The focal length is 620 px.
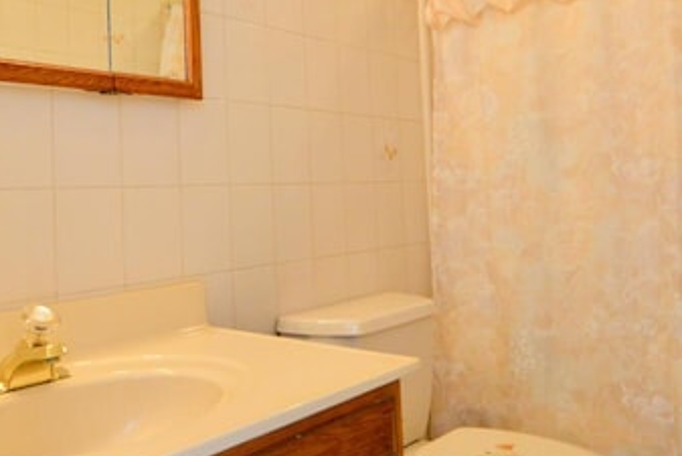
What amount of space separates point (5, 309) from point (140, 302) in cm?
21

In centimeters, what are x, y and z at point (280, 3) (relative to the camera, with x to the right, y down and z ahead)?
(-14, -52, 146)

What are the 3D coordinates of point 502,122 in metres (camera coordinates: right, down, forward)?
(0.45, -0.29, 1.69)

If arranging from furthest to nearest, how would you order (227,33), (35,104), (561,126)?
(561,126) > (227,33) > (35,104)

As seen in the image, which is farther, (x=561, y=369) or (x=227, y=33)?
(x=561, y=369)

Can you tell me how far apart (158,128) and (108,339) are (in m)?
0.41

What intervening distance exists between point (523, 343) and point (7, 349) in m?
1.23

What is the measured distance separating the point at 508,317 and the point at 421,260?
334mm

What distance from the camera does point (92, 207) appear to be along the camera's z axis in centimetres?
111

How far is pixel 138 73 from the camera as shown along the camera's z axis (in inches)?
46.1

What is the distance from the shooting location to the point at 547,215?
64.2 inches

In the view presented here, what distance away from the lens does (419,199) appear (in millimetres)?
1900

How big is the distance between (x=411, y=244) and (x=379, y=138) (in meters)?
0.33

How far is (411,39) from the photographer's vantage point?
1.89m

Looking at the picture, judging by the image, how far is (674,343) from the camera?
1.40 metres

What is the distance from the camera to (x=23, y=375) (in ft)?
2.94

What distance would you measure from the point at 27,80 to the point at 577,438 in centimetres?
148

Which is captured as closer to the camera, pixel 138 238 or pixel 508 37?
pixel 138 238

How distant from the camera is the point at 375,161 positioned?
1731mm

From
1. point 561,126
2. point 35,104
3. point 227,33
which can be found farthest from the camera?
point 561,126

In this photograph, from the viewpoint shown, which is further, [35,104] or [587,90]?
[587,90]

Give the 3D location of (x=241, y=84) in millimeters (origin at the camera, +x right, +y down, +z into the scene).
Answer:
(-212, -312, 1369)

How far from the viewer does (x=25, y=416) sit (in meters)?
0.87
